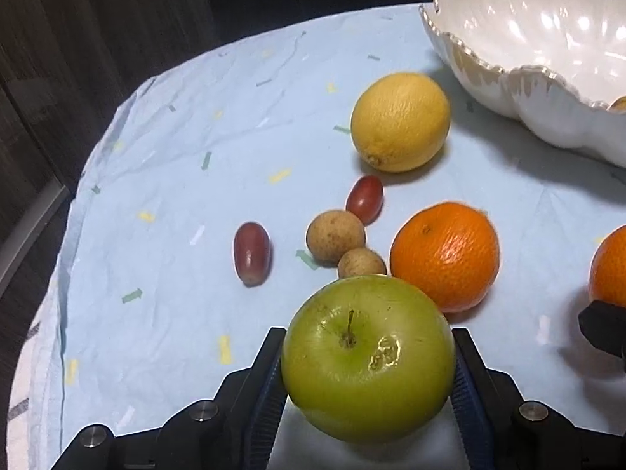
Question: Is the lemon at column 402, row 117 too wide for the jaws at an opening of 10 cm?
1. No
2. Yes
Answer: 1

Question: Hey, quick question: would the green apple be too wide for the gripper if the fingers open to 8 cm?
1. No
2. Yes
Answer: 1

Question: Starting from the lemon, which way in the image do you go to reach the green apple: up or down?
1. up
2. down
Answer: 2

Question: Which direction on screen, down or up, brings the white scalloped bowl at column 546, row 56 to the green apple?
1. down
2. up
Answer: 1

